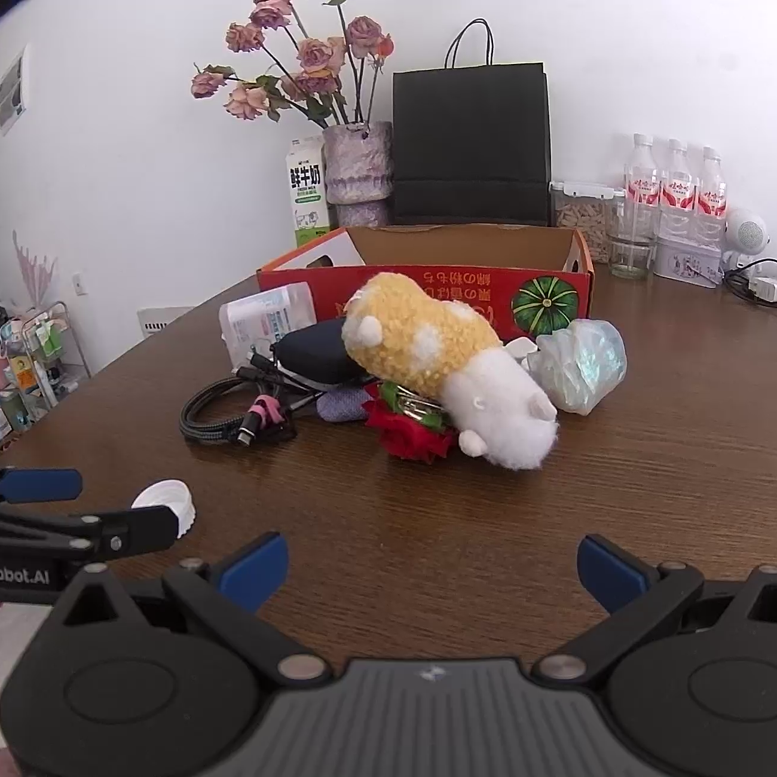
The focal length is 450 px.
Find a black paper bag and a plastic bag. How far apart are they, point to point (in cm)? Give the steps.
Black paper bag: at (470, 130), depth ≈ 57.8 cm
Plastic bag: at (580, 363), depth ≈ 26.9 cm
Offset across the image ≈ 42.9 cm
Depth offset = 57.8 − 26.9 = 30.9 cm
Distance = √(offset across the image² + depth offset²) = √(42.9² + 30.9²) = 52.9 cm
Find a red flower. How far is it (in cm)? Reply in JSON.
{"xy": [404, 435], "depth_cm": 24.7}
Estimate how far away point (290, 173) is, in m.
0.705
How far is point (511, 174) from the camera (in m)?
0.597
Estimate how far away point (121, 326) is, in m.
1.261
